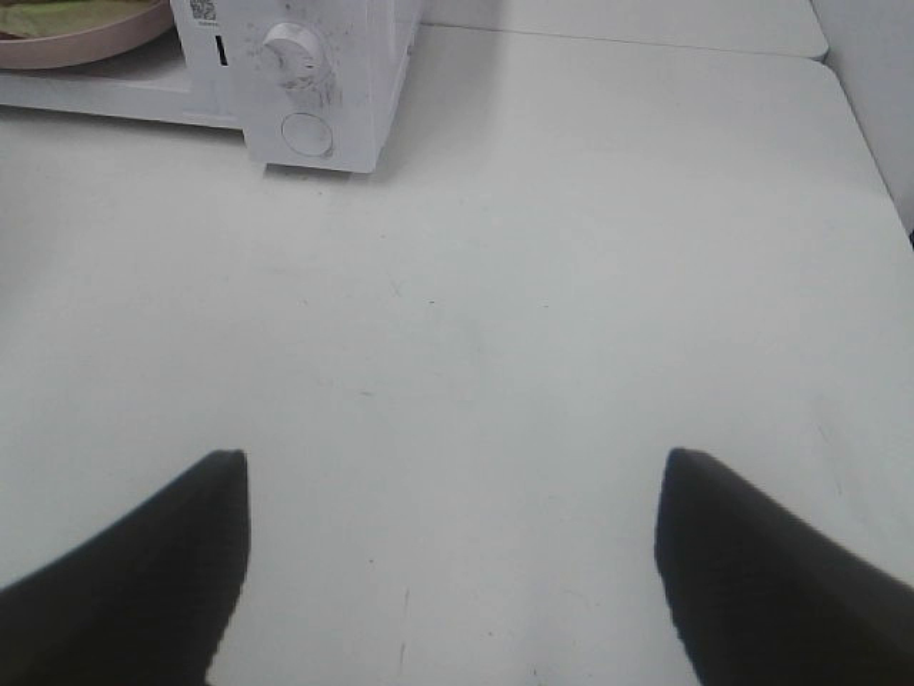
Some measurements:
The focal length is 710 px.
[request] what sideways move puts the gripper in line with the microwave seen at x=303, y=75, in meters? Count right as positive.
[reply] -0.087
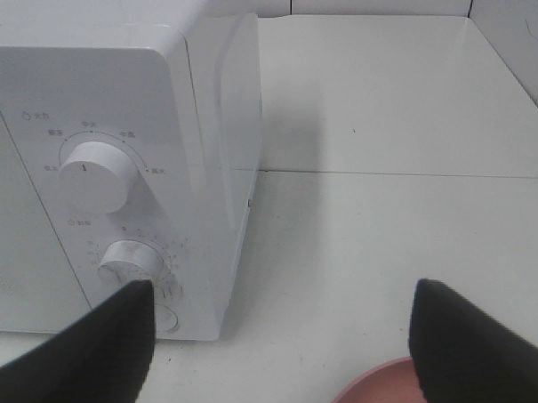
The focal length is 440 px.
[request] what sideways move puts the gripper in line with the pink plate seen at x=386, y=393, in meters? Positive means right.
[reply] +0.075
